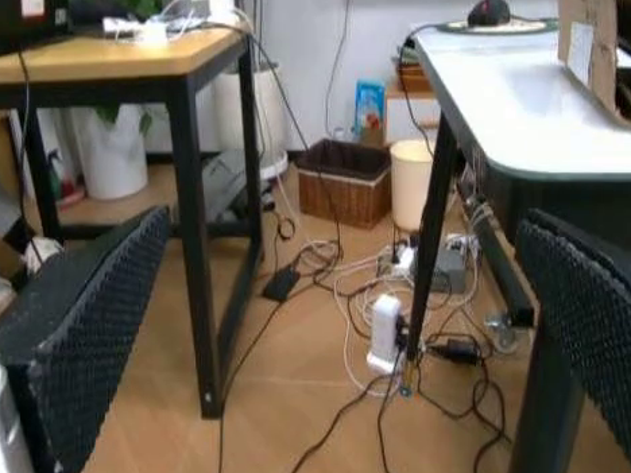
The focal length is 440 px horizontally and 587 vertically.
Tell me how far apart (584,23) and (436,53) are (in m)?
0.23

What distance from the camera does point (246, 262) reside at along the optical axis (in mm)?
1653

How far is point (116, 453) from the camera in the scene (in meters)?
1.11

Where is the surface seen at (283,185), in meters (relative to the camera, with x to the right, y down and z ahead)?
(-0.172, -0.216, 2.419)

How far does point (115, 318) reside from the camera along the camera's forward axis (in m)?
0.10

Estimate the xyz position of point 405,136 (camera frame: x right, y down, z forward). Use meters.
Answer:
(0.482, -0.402, 2.324)

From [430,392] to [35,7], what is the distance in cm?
135.9

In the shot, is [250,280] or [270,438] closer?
[270,438]

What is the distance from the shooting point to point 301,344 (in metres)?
1.41

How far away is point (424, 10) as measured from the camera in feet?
7.94

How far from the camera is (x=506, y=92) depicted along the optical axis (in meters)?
0.39

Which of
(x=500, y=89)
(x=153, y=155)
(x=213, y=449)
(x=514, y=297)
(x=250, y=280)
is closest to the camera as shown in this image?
(x=500, y=89)

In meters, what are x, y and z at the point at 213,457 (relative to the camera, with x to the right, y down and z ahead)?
(-0.252, 0.412, 1.094)

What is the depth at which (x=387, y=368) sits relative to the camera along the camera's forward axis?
1.28 meters

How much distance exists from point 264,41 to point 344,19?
18.71 inches

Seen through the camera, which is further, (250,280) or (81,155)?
(81,155)

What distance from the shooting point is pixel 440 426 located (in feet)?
3.76

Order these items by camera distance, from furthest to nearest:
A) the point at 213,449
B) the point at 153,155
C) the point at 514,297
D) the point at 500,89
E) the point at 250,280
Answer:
the point at 153,155 > the point at 250,280 > the point at 514,297 > the point at 213,449 > the point at 500,89

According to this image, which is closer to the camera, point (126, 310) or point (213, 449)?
point (126, 310)

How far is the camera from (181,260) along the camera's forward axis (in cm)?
184.7

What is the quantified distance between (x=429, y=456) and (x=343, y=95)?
1.85 metres

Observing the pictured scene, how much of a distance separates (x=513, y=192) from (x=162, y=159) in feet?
9.01

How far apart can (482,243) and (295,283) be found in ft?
2.29
